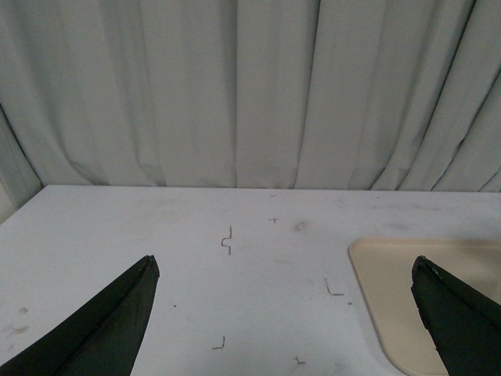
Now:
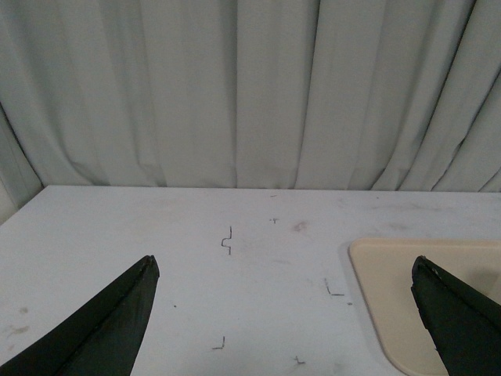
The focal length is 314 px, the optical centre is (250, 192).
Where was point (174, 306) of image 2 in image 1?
[174, 306]
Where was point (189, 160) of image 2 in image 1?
[189, 160]
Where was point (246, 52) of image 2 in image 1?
[246, 51]
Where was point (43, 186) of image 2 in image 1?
[42, 185]
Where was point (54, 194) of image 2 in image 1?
[53, 194]
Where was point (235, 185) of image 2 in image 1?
[235, 184]
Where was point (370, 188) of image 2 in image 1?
[370, 188]
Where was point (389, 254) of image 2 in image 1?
[389, 253]
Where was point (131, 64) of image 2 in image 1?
[131, 64]
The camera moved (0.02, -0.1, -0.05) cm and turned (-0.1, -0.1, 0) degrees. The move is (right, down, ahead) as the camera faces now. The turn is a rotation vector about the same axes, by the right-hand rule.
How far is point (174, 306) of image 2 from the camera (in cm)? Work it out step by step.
Same point in image 1: (174, 306)
Lens distortion: small
Corrected for the turn = (174, 306) rotated by (0.1, 0.1, 0) degrees = (175, 305)
Parallax in x = 175 - 174 = 1 px, too small to triangulate
Estimated depth ≈ 39.7 cm
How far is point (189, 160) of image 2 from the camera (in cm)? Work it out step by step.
Same point in image 1: (189, 160)
Lens distortion: small
Corrected for the turn = (189, 160) rotated by (0.1, 0.1, 0) degrees = (190, 159)
Parallax in x = 190 - 189 = 1 px, too small to triangulate
Estimated depth ≈ 59.5 cm
